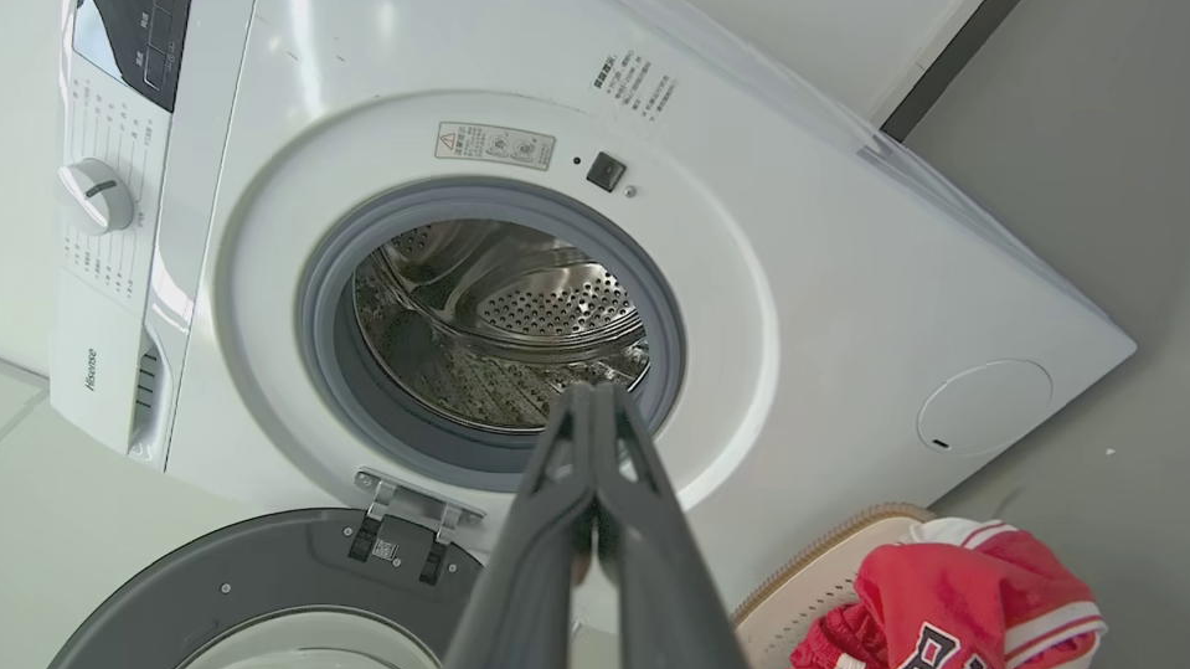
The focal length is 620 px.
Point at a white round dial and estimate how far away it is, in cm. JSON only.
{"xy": [101, 196], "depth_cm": 44.6}
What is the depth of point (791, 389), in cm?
52.5
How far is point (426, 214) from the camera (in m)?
0.459
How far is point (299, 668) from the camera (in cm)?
54.5
